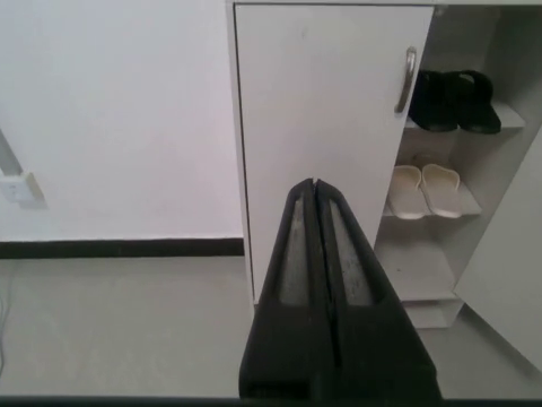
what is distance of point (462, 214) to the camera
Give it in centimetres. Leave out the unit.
68.6

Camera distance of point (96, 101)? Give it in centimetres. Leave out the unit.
72.8

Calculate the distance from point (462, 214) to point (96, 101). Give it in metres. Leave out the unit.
0.733

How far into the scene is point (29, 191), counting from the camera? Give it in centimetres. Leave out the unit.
84.6

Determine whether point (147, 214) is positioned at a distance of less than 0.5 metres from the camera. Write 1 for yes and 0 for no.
0

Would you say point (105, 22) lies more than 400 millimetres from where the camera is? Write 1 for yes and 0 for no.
1

